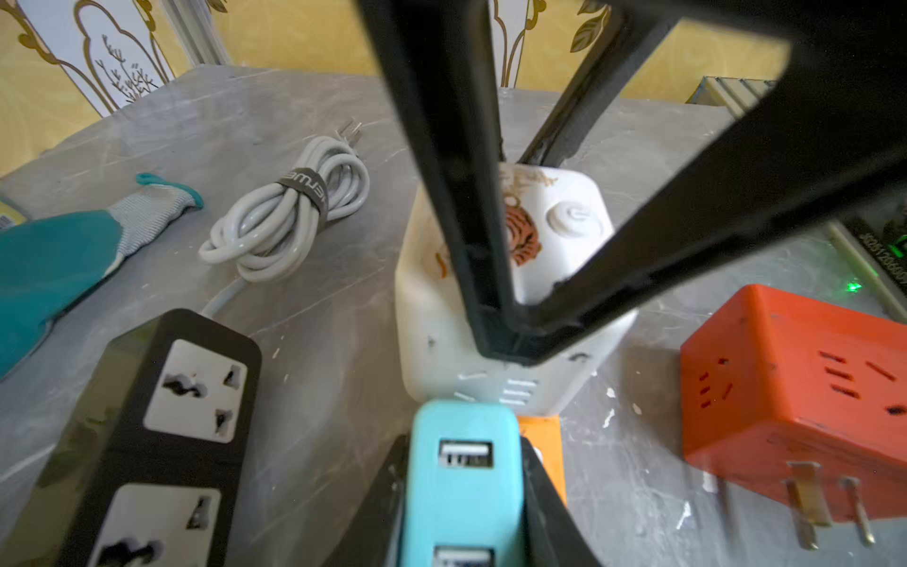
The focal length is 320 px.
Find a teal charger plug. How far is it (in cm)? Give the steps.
Position in the image: (464, 479)
Opposite edges: (407, 483), (523, 483)
Size in the image = 523 - 407 = 116 px
True size ≈ 2.6 cm
Depth = focal length * true size / size in the image = 320 * 2.6 / 116 = 7.2 cm
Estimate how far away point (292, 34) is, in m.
0.471
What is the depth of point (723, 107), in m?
0.378
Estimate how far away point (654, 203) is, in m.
0.052
